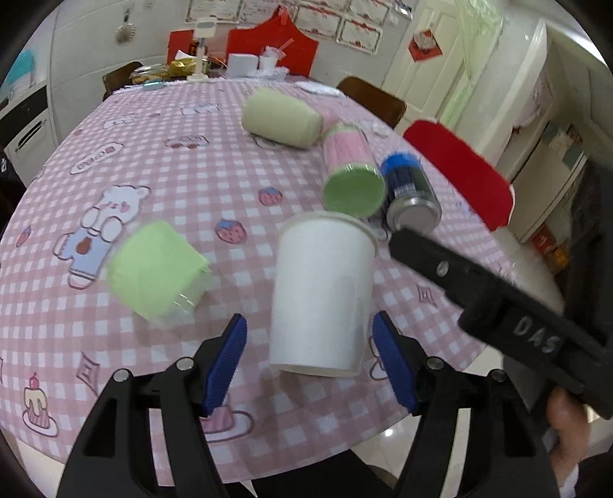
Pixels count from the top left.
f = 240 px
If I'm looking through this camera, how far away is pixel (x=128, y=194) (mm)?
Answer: It's about 197 mm away.
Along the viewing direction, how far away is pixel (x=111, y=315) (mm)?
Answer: Around 125 mm.
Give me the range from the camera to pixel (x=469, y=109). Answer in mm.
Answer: Estimated at 1485 mm.
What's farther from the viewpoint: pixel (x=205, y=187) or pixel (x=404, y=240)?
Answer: The more distant is pixel (x=205, y=187).
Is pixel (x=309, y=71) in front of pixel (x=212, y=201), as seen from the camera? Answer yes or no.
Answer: No.
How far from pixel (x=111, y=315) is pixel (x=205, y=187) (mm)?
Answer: 162 mm
